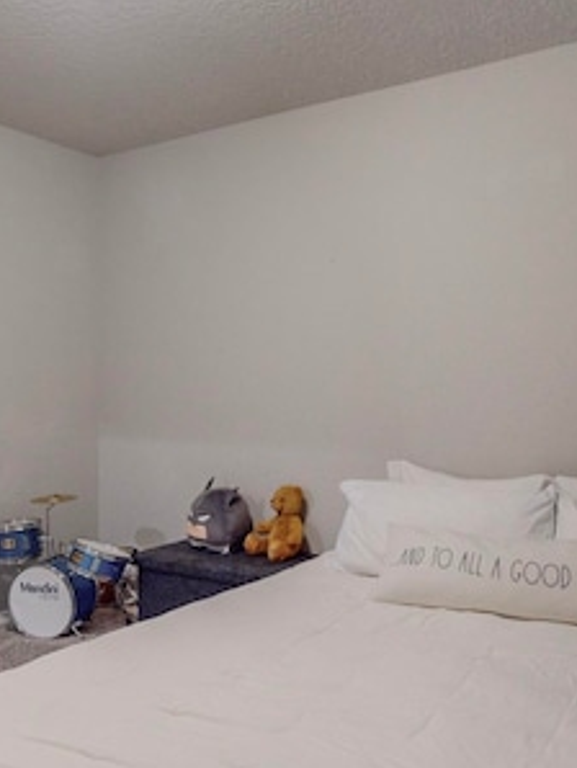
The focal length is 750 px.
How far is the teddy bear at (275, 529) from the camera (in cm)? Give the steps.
Edges: (282, 485), (282, 562)
Physical span ≈ 33.3 cm
Span in the image = 562 − 485 = 77 px
Distance from the camera = focal length × physical span / span in the image = 750 × 33.3 / 77 = 324.4 cm
